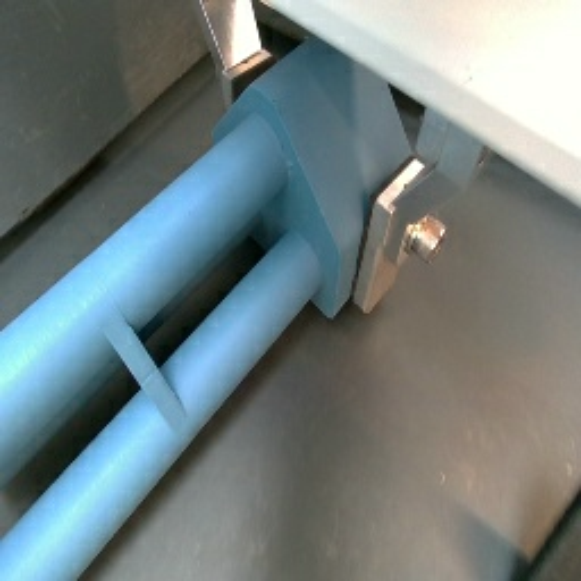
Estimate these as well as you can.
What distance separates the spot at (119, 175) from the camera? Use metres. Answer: It's about 0.175 m away.
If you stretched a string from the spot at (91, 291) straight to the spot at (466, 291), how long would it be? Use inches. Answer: Best guess: 5.5 in.
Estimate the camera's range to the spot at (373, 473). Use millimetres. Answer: Close to 117 mm.
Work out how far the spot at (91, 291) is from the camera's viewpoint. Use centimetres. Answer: Somewhere near 9.1 cm.
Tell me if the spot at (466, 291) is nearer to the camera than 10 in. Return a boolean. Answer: true
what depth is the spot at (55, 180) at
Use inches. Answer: Roughly 6.2 in from the viewpoint.
